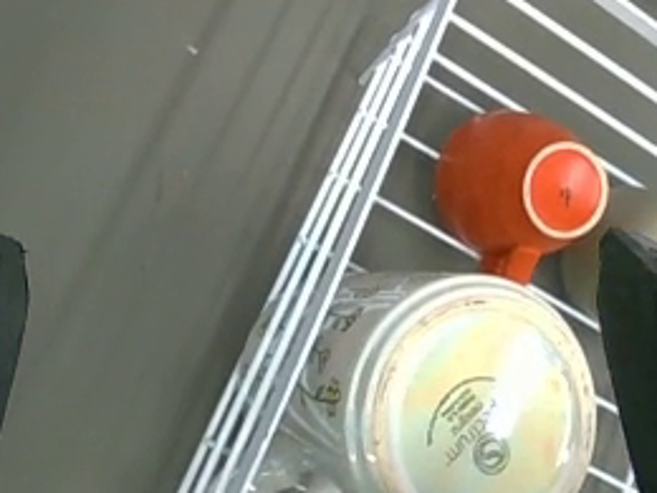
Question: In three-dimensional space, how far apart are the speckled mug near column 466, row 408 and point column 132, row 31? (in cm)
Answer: 20.9

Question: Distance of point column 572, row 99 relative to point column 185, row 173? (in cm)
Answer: 20.3

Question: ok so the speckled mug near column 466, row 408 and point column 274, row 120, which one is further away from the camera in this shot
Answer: point column 274, row 120

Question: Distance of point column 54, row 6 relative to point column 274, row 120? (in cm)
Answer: 10.3

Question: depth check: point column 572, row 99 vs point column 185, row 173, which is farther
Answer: point column 572, row 99

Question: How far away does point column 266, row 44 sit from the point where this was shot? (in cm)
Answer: 42.5

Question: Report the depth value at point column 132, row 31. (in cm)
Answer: 40.1

